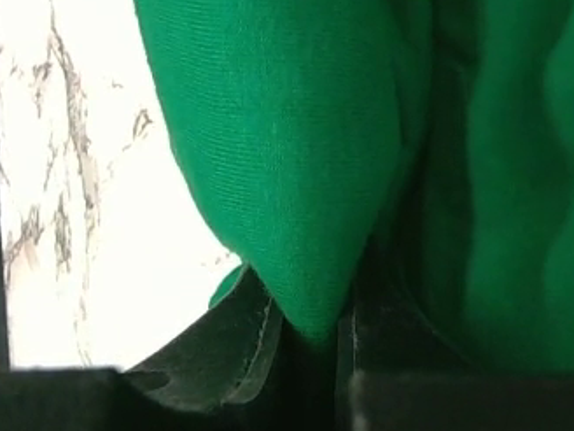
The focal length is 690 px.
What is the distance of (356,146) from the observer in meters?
0.100

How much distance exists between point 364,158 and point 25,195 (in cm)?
23.7

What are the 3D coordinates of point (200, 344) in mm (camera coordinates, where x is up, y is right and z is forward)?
(-16, -11, 91)

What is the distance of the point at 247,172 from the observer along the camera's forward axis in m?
0.105

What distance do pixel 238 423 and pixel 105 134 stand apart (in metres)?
0.198

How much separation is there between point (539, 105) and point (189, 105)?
0.197 ft

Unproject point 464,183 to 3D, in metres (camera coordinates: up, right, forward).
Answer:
(0.006, 0.035, 0.133)

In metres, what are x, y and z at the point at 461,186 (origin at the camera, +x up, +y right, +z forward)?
(0.006, 0.035, 0.134)

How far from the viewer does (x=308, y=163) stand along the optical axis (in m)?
0.099

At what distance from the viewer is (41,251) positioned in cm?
30.0

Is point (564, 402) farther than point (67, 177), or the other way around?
point (67, 177)

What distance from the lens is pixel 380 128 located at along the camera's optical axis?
0.337 ft

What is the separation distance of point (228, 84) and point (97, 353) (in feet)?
0.647

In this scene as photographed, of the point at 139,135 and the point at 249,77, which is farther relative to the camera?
the point at 139,135

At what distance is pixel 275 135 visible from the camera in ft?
0.327

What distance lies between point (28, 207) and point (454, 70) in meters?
0.226

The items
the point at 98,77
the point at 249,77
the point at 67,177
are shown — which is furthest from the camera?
the point at 67,177

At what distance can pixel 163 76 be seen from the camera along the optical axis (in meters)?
0.118

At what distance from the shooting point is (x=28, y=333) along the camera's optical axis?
32.3cm

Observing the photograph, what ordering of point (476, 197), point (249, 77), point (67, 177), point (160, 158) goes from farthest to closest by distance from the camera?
point (67, 177) > point (160, 158) > point (476, 197) > point (249, 77)

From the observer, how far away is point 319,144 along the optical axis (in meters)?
0.098

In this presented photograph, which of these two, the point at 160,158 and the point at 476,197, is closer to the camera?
the point at 476,197

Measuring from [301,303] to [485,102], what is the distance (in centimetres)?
5.2
